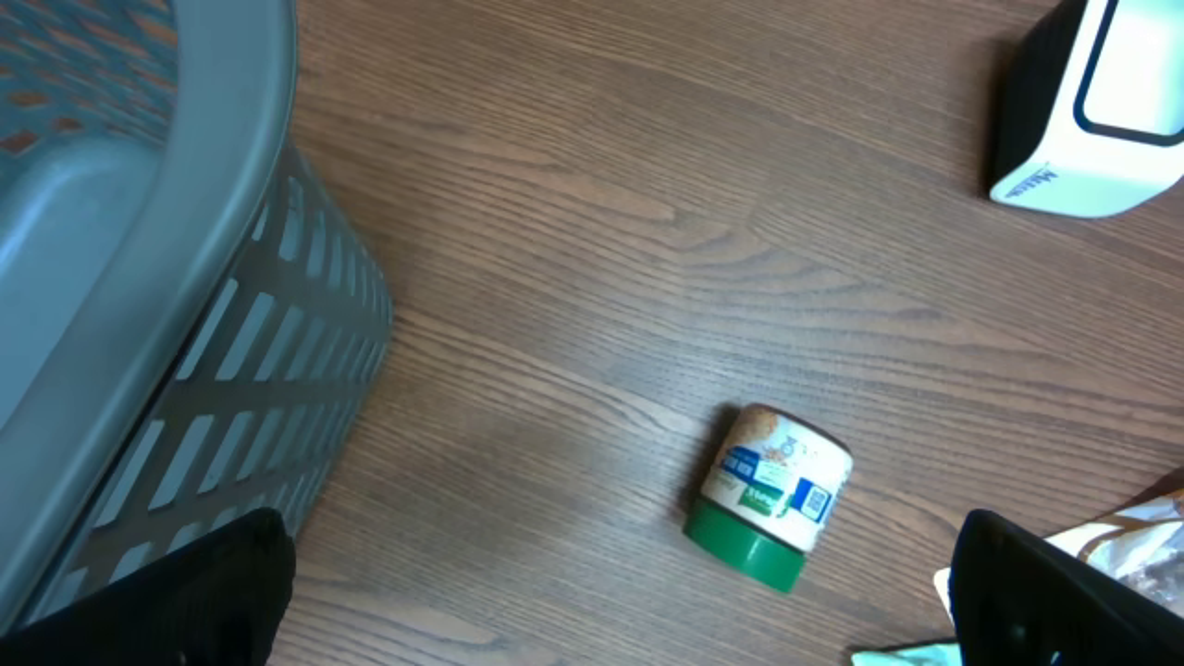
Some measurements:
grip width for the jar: 6.2 cm.
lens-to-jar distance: 30.9 cm.
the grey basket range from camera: 9.9 cm.
